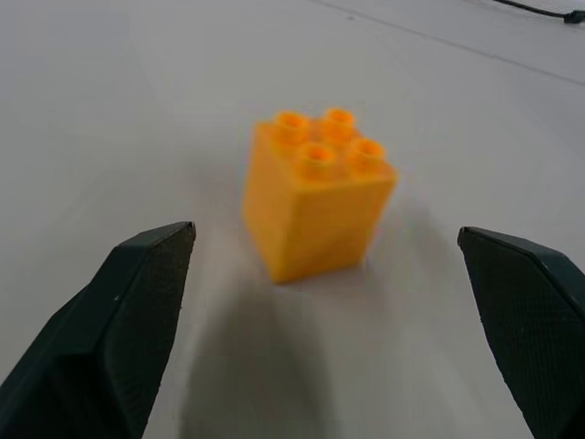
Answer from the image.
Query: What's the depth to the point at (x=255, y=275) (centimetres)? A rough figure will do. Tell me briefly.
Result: Approximately 12cm.
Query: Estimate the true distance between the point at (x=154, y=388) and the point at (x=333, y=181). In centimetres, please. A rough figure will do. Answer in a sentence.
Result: It comes to 6cm.
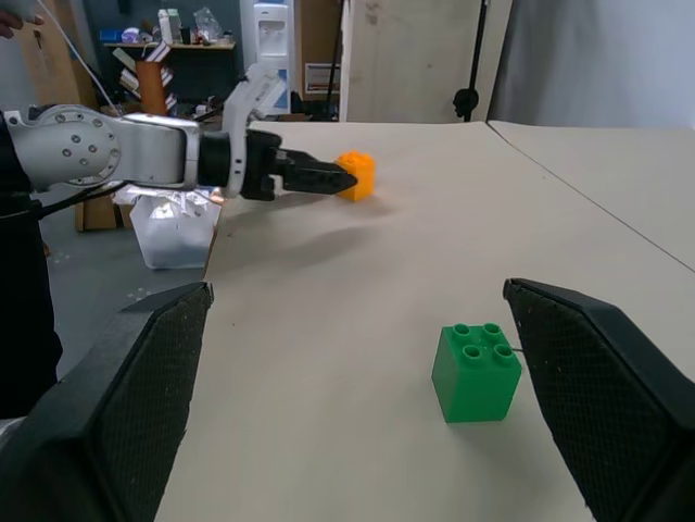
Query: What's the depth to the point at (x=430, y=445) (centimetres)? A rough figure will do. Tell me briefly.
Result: Approximately 21cm.
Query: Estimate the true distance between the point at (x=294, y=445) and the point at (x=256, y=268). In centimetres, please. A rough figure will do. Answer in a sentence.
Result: It comes to 16cm.
